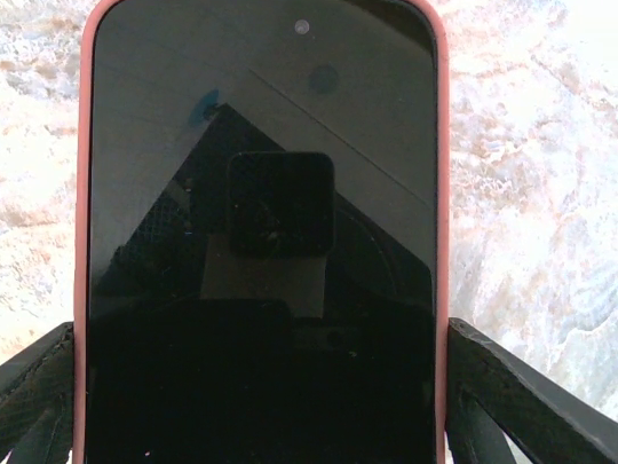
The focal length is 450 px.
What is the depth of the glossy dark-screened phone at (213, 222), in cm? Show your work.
True size ≈ 7.2 cm
Edges: (78, 222), (447, 224)
Apparent size = √((447 − 78)² + (224 − 222)²) = 369 px
Distance from the camera = focal length × true size ÷ apparent size = 450 × 7.2 ÷ 369 = 8.8 cm
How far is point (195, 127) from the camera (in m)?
0.088
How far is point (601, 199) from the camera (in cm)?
37.3
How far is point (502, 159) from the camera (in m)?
0.328
